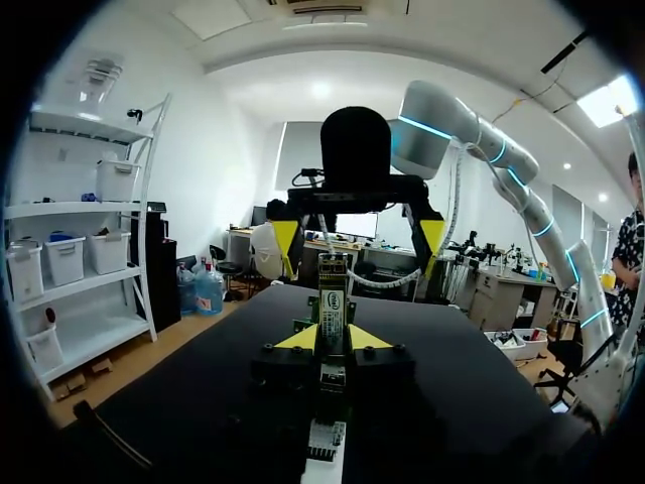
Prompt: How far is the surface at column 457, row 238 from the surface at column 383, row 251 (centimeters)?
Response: 129.6 centimeters

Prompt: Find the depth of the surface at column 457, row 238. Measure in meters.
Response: 2.804 meters

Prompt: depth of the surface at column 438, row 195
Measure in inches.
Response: 111.8 inches

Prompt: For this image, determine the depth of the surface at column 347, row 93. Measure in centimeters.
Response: 213.9 centimeters

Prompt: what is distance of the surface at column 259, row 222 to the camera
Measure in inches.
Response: 128.4 inches

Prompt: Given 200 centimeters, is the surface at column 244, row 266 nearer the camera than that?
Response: no

